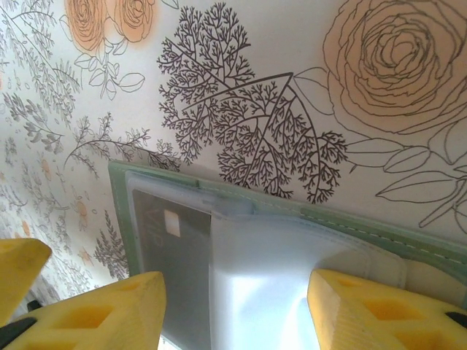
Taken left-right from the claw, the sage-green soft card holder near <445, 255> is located 5.2cm right.
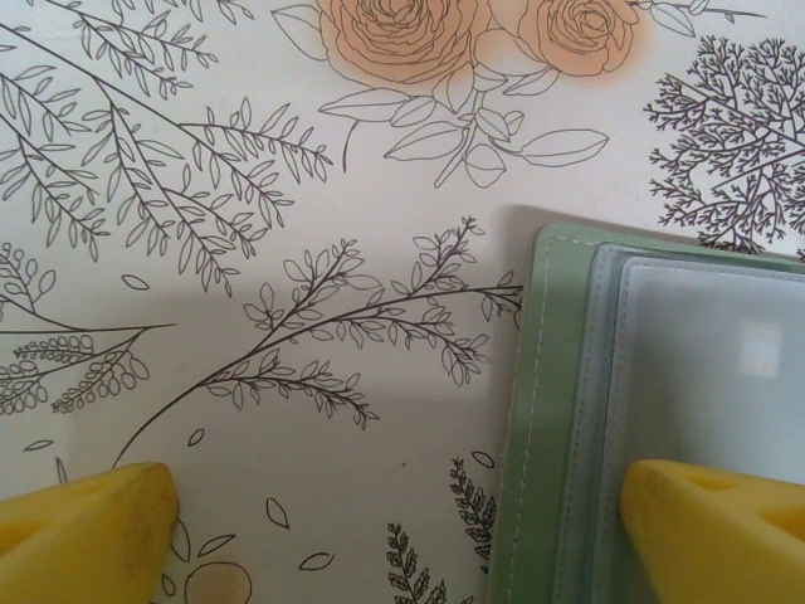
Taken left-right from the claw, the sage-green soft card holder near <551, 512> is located 2.7cm right.
